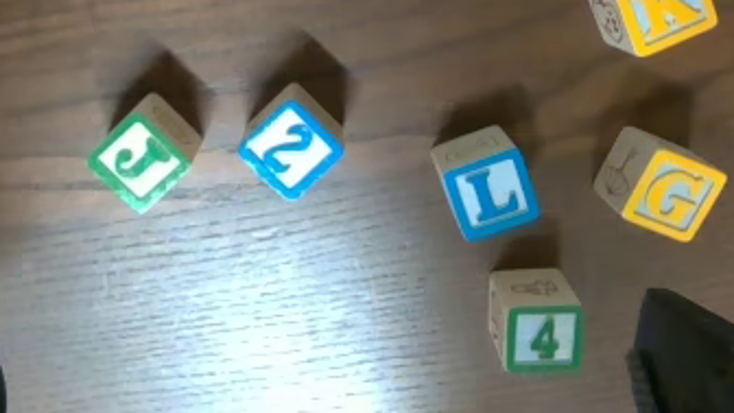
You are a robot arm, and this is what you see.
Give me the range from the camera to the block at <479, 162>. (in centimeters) 26 centimeters
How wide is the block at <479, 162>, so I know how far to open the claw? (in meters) 0.03 meters
